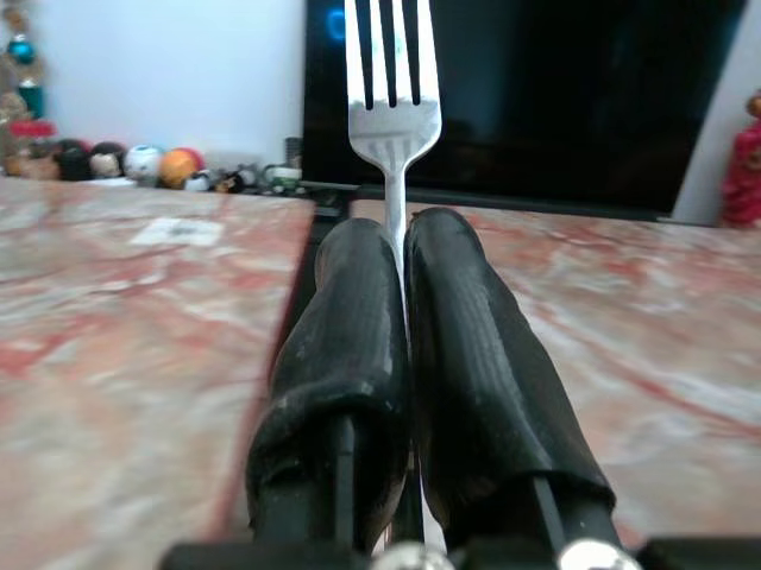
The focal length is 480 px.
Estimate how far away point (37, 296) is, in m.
0.449
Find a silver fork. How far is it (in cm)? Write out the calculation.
Pixel: (389, 137)
Endpoints: (351, 142), (437, 139)
Apparent size = √((437 − 351)² + (142 − 139)²) = 86 px
Actual size ≈ 2.1 cm
Depth = focal length × actual size ÷ apparent size = 480 × 2.1 ÷ 86 = 11.7 cm
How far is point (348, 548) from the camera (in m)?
0.053
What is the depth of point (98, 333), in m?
0.401
